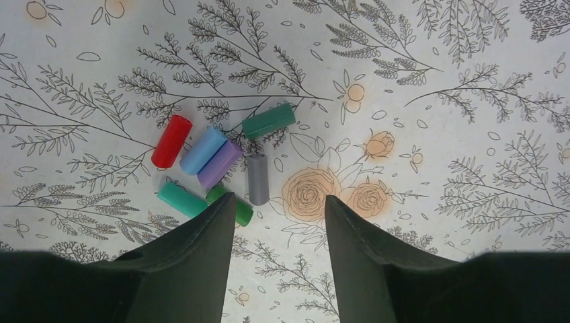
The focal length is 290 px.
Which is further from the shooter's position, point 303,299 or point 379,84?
point 303,299

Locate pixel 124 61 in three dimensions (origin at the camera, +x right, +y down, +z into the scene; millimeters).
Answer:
(-88, -56, 155)

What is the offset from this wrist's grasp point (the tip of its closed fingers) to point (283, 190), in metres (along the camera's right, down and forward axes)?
(0.000, -0.002, 0.041)

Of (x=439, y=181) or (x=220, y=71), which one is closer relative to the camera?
(x=220, y=71)

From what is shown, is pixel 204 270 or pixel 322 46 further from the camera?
pixel 322 46

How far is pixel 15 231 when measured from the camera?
0.18 m

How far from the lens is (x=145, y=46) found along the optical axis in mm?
154

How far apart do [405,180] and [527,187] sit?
10.0 centimetres

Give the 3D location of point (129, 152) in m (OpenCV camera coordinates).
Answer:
(-0.093, -0.007, 0.170)

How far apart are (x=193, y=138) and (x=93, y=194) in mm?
71

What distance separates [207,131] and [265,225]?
7.4cm

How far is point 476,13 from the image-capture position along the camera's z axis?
170mm

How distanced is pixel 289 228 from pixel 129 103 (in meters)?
0.13

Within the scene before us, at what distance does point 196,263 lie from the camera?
8.4 centimetres

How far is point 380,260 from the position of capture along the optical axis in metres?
0.07

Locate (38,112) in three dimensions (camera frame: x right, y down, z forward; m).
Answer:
(-0.137, -0.029, 0.158)

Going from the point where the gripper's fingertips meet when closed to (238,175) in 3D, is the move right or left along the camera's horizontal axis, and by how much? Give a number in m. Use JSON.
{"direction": "left", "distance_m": 0.028}

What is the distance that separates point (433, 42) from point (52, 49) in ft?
0.70

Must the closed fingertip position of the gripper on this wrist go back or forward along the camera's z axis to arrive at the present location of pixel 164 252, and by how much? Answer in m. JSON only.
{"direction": "back", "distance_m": 0.072}

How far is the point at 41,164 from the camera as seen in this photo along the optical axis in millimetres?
166

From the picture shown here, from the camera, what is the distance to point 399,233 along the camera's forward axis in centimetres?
21.3

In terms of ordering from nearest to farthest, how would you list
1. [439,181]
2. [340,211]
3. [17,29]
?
[340,211] < [17,29] < [439,181]

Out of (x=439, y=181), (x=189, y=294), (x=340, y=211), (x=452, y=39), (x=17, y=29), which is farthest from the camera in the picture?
(x=439, y=181)

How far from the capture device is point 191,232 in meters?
0.10

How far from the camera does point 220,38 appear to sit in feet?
0.52

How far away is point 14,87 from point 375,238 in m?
0.19

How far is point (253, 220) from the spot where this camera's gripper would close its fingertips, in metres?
0.05
